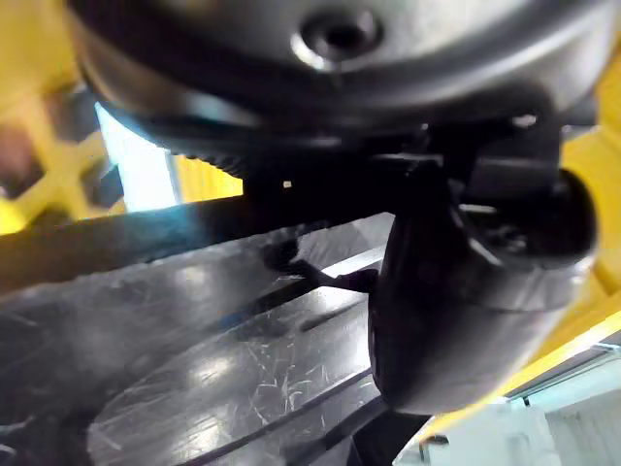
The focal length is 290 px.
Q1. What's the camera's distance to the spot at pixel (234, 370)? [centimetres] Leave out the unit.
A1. 10.8

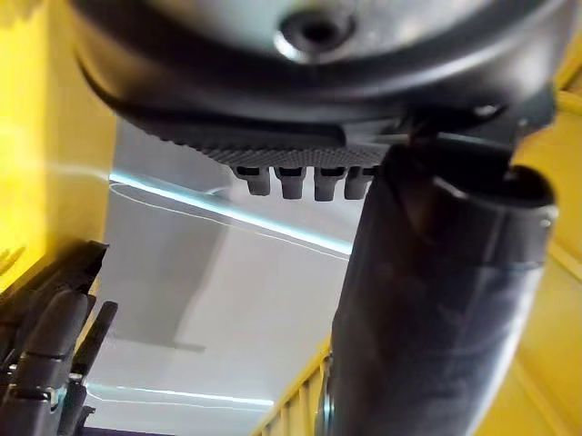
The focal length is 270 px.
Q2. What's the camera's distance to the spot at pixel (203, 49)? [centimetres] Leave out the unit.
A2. 4.6

